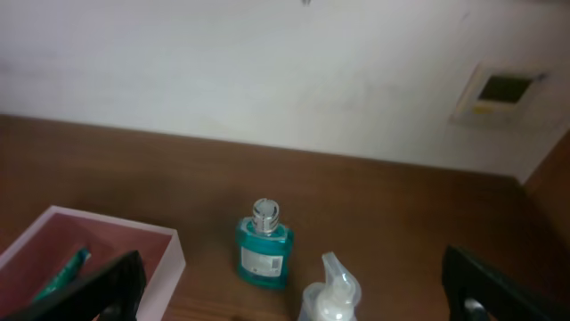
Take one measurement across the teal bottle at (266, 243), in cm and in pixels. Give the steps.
True span: about 7.2 cm
Edges: (236, 239), (291, 247)
Span in the image = sqrt((291 - 236)^2 + (247 - 239)^2) = 56 px
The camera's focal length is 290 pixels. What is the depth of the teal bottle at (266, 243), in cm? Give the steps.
Depth = focal length * true span / span in the image = 290 * 7.2 / 56 = 37.3 cm
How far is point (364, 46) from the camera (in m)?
0.542
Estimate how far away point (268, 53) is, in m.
0.569
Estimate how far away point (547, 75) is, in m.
0.540
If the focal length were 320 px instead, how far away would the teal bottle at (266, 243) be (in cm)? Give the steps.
Depth = focal length * true span / span in the image = 320 * 7.2 / 56 = 41.1 cm
